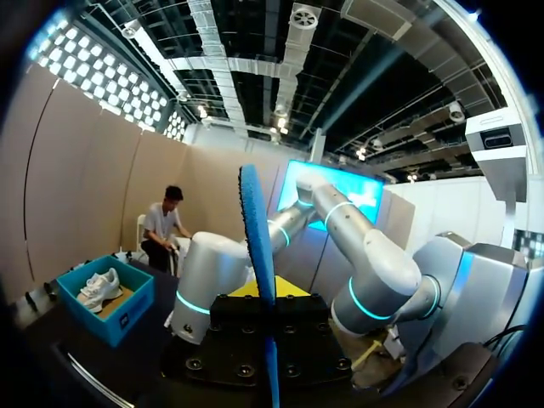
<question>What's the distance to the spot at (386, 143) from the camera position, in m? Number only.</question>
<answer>4.578</answer>
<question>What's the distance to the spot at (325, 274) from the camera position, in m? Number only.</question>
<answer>2.112</answer>
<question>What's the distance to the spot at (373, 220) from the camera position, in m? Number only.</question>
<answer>1.614</answer>
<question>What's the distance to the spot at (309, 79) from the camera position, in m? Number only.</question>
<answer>3.669</answer>
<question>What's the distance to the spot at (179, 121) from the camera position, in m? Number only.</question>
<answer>6.072</answer>
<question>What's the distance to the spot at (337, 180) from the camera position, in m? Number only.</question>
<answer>1.719</answer>
